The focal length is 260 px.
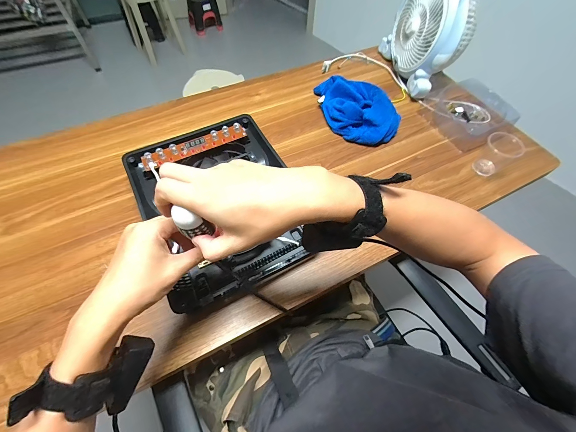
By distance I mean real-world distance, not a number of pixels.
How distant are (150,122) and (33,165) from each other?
0.250 metres

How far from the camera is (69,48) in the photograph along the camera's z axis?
6.091 ft

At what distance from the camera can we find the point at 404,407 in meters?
0.287

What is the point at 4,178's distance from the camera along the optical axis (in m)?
0.530

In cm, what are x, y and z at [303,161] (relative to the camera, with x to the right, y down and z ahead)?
(3.5, -12.0, 58.4)

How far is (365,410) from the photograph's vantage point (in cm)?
32.5

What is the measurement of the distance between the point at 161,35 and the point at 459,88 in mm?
2278

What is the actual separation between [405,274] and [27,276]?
0.689m

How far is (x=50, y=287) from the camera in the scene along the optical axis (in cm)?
43.8

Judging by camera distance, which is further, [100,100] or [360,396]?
[100,100]

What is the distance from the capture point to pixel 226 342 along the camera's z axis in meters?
0.408

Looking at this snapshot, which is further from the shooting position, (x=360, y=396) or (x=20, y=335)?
(x=20, y=335)

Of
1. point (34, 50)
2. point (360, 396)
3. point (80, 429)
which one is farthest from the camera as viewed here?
point (34, 50)

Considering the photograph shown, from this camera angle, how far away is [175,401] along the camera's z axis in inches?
17.23

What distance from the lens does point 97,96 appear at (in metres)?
2.094

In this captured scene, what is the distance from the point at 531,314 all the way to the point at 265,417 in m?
0.412

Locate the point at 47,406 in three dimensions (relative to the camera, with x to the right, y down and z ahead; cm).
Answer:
(-19.1, 15.1, 21.0)

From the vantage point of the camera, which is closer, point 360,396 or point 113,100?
point 360,396

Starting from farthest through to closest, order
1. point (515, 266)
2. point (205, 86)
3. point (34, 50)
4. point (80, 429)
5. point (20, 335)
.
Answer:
point (34, 50) > point (205, 86) > point (20, 335) > point (515, 266) > point (80, 429)

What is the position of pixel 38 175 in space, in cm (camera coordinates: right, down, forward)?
(-51.4, -8.2, 54.4)

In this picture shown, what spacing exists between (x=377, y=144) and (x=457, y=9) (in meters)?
0.340

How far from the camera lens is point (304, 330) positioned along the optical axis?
55.2 cm

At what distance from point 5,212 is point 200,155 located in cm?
37.2
